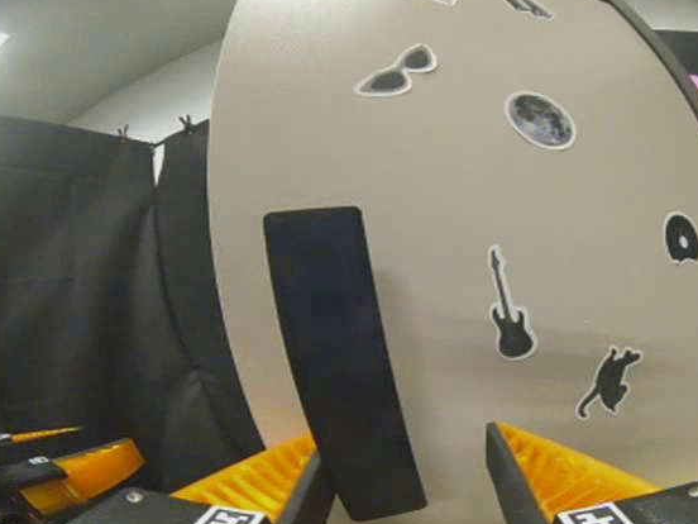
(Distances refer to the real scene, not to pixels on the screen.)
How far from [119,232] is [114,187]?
0.18 metres

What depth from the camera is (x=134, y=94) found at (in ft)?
4.84

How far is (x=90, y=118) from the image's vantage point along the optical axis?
1481mm

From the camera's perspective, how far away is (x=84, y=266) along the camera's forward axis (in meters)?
1.14

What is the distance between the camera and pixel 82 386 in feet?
3.61

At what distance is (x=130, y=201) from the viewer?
3.777 ft

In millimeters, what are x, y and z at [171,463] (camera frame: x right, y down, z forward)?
(-607, 717, 1060)

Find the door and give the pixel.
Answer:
[564, 228]

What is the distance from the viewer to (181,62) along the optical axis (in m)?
1.49

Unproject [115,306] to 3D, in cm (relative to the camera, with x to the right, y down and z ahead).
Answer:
(-74.0, 14.8, 110.5)

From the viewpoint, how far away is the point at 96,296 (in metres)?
1.12

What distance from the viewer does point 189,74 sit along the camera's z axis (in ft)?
4.81

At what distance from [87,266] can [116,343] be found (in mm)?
303

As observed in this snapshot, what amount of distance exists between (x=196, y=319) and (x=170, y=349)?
0.467 feet

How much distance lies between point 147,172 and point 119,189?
0.12 m
